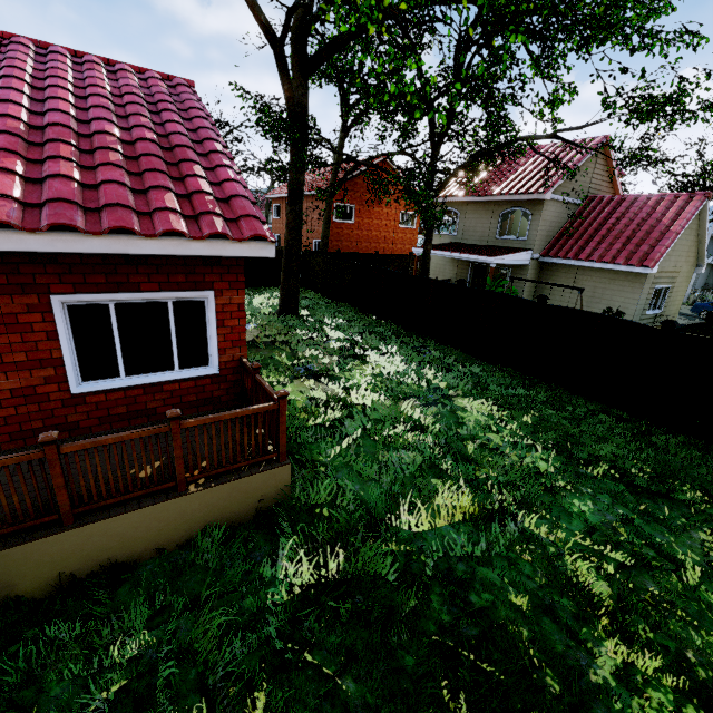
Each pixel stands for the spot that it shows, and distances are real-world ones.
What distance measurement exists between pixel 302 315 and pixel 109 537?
12.9m

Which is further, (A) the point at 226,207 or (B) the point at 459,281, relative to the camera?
(B) the point at 459,281

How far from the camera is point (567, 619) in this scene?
13.2 ft

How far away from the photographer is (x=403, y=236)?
111ft

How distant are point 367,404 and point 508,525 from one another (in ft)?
12.2

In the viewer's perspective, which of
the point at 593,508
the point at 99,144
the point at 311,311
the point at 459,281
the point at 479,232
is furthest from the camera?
the point at 479,232

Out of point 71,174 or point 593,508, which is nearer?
point 71,174

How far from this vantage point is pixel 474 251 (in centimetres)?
1948

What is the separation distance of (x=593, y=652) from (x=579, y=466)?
3688 mm

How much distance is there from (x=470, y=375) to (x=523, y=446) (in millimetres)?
3540

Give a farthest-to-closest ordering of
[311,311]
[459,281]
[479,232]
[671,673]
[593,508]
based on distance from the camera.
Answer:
1. [479,232]
2. [311,311]
3. [459,281]
4. [593,508]
5. [671,673]

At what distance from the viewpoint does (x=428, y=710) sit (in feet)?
10.3

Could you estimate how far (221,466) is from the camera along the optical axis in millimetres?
4609

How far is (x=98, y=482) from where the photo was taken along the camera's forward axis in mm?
4422

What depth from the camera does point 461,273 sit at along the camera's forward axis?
76.2ft

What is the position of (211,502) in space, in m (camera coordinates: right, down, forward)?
(-1.87, 1.88, 4.59)

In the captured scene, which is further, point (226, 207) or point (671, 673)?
point (226, 207)

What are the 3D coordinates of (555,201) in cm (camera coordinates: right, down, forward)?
(1045, -817, 1873)

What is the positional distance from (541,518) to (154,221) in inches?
274

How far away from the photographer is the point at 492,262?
1770 centimetres

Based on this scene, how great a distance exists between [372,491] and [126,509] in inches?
131

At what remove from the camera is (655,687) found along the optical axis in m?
3.49

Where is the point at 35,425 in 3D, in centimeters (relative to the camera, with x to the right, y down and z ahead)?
(-448, 96, 497)
